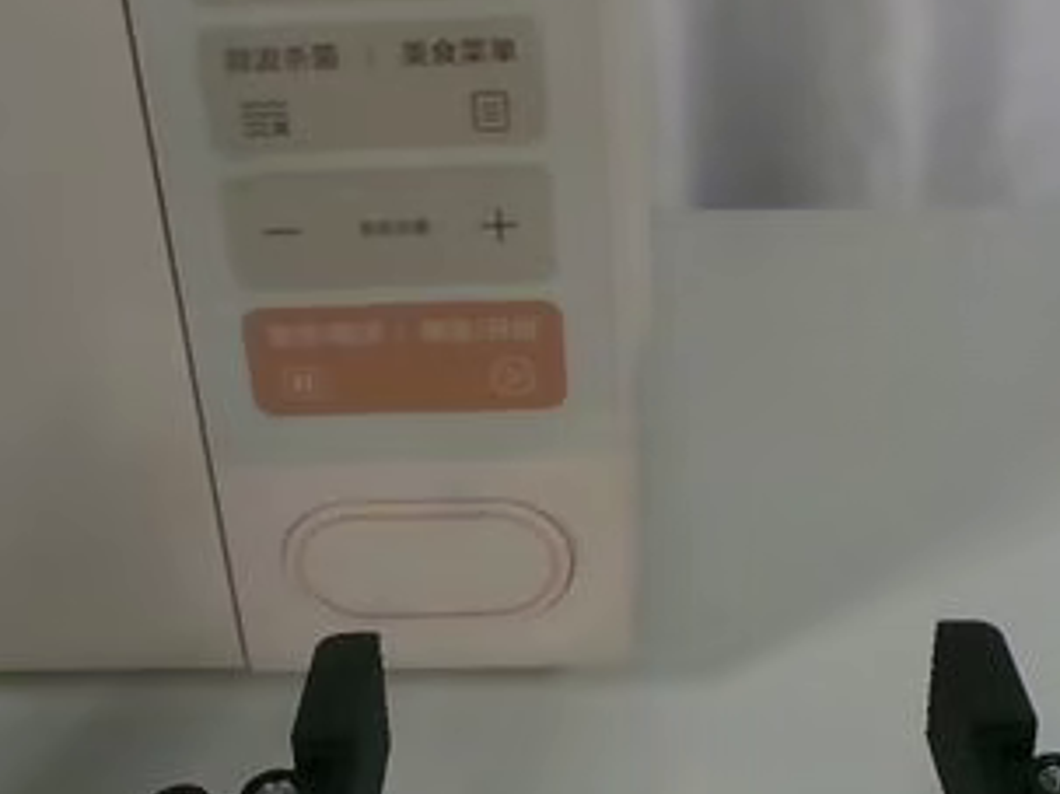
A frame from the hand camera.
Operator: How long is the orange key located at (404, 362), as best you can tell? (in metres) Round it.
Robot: 0.06 m
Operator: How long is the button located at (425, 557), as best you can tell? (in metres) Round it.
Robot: 0.06 m
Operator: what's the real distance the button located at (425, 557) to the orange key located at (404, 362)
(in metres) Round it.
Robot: 0.05 m
